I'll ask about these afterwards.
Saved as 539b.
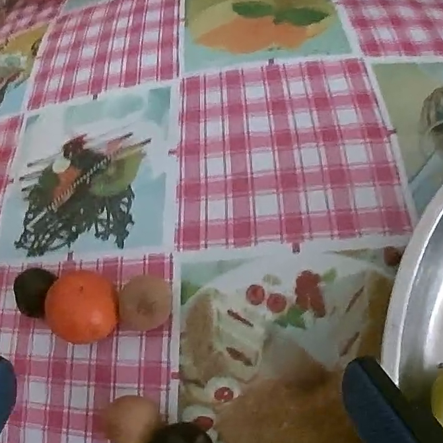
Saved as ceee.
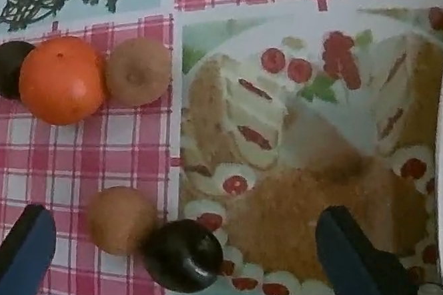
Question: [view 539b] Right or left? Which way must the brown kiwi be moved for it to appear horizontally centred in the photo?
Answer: Right.

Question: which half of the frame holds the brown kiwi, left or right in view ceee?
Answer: Left.

